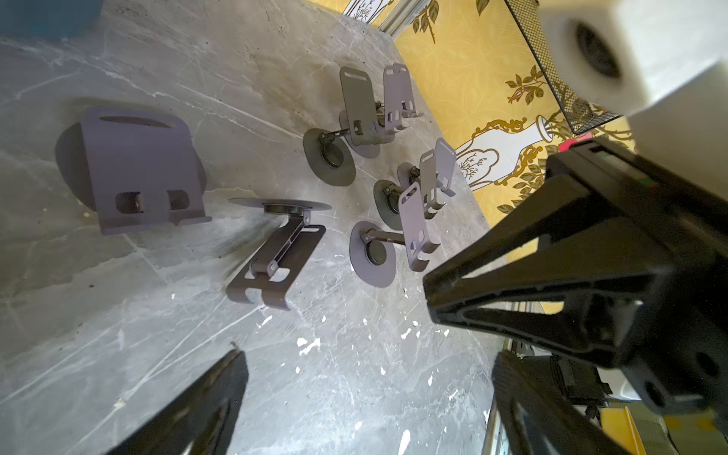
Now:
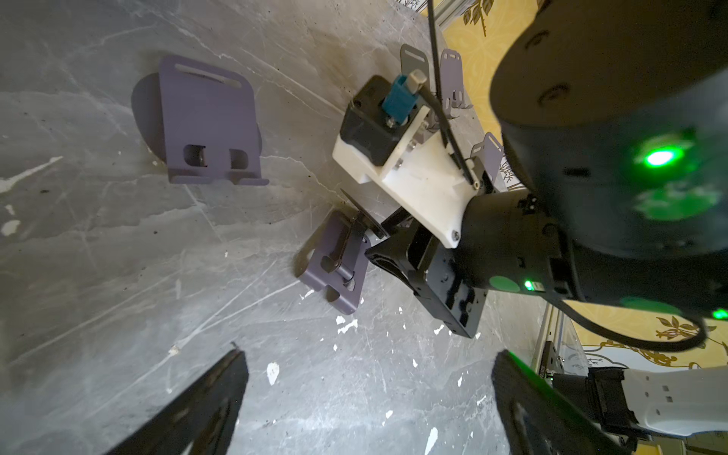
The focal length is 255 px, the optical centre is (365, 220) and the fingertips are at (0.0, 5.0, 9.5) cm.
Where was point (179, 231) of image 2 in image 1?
[118, 280]
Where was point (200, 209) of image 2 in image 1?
[141, 255]
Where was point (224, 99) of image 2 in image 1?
[157, 142]
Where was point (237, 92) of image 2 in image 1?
[170, 133]
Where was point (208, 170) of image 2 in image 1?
[145, 215]
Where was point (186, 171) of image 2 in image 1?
[120, 220]
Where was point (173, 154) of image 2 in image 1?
[104, 205]
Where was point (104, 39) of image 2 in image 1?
[19, 94]
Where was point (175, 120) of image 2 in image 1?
[102, 171]
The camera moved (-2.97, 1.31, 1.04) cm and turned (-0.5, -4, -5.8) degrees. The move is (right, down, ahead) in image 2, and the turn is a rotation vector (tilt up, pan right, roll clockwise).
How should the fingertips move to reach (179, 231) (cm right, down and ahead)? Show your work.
Same point in image 1: (118, 280)
Lens distortion: small
Without the rotation = (118, 280) rotated by (0.5, 4, 5.8) degrees = (146, 251)
Parallax in x = 146 - 179 = -33 px
Pixels from centre = 146 - 365 = -219 px
Depth = (focal length * move right - pixels from centre * move ahead) / parallax = (255 * (-2.97) - (-219) * 1.04) / (-33) = (-757.35 - (-227.76)) / (-33) = -529.59 / (-33) = 16.0 cm
Right of the camera: about -11.8 cm
Down from the camera: about 0.6 cm
From the fingertips = (right, down, depth) - fingertips = (-11.8, 0.6, 16.0) - (0.0, 5.0, 9.5) = (-11.8, -4.4, 6.5) cm
Between the fingers? no
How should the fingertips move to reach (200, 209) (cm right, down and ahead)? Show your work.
Same point in image 1: (141, 255)
Lens distortion: small
Without the rotation = (141, 255) rotated by (0.5, 4, 5.8) degrees = (169, 230)
Parallax in x = 169 - 200 = -31 px
Pixels from centre = 169 - 365 = -196 px
Depth = (focal length * move right - pixels from centre * move ahead) / parallax = (255 * (-2.97) - (-196) * 1.04) / (-31) = (-757.35 - (-203.84)) / (-31) = -553.51 / (-31) = 17.9 cm
Right of the camera = (x - centre x) * depth / focal length = (200 - 365) * 17.9 / 255 = -11.6 cm
Down from the camera = (y - centre y) * depth / focal length = (209 - 220) * 17.9 / 255 = -0.8 cm
From the fingertips = (right, down, depth) - fingertips = (-11.6, -0.8, 17.9) - (0.0, 5.0, 9.5) = (-11.6, -5.8, 8.4) cm
Between the fingers? no
